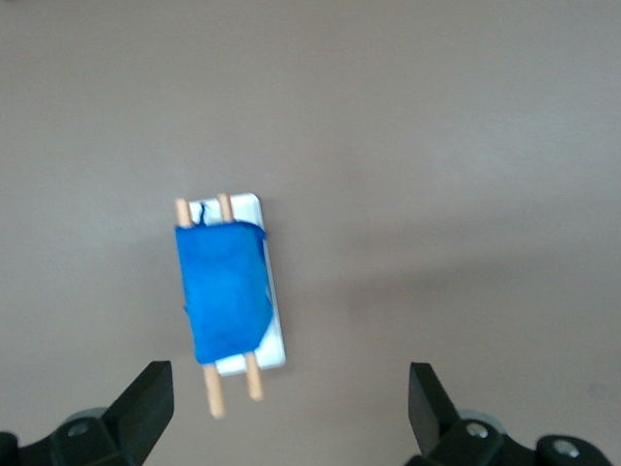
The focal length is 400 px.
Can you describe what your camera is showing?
A blue cloth is draped across two light-coloured rods with a white flat piece beside them, all against a plain greyish surface, with dark gripper fingers at the bottom corners.
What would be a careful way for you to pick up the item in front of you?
Close the fingers gently around both rods so the cloth doesn't slip or get pulled off.
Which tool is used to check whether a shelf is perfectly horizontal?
A spirit level
distance from camera to the towel @ column 224, row 291 (inches)? Format: JSON
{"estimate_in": 17.5}
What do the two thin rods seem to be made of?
They look like they are made of wood.
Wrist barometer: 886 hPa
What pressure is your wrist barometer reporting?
The wrist barometer reads 886 hPa.
